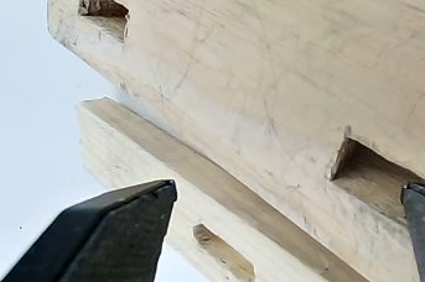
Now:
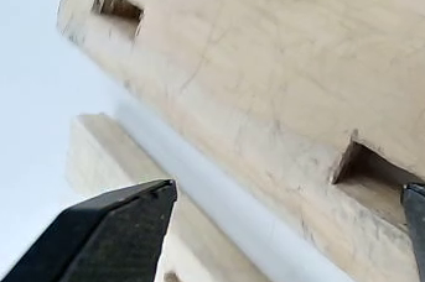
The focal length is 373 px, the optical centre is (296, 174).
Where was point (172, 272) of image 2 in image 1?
[200, 225]
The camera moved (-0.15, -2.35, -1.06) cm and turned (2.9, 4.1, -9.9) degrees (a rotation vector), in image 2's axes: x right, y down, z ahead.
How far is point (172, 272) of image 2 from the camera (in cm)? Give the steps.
Same point in image 1: (200, 225)
Lens distortion: small
Corrected for the turn = (200, 225) rotated by (-2.9, -4.1, 9.9) degrees = (161, 225)
Shift in y = 225 - 272 = -47 px
Pixels from centre = 225 - 174 = 51 px
Depth = (focal length · move down - pixels from centre · move ahead) / shift = (373 · (-2.35) - 51 · (-1.06)) / (-47) = (-876.55 - (-54.06)) / (-47) = -822.49 / (-47) = 17.5 cm
